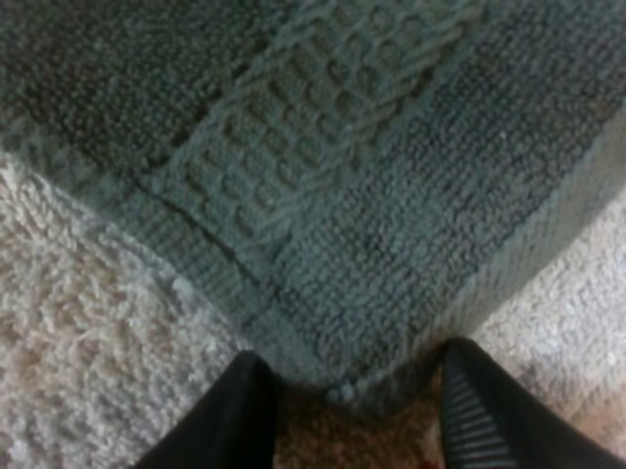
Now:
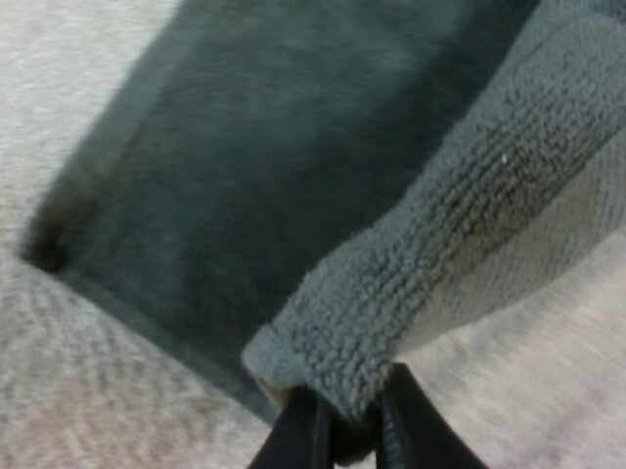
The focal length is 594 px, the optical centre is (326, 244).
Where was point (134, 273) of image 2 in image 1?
out of view
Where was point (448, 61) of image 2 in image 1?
out of view
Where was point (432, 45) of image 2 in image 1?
out of view
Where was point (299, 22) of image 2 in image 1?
out of view
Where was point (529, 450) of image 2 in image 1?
out of view
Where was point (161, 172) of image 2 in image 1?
out of view
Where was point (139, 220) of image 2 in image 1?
out of view
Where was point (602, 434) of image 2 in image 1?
out of view
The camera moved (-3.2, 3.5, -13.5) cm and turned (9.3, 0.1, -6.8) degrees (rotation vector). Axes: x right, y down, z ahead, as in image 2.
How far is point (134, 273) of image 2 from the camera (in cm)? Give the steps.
In image 1: out of view, so can't triangulate
Depth by eye: about 22.5 cm
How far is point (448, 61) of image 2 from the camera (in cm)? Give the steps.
In image 1: out of view, so can't triangulate
Depth by eye: about 24.7 cm
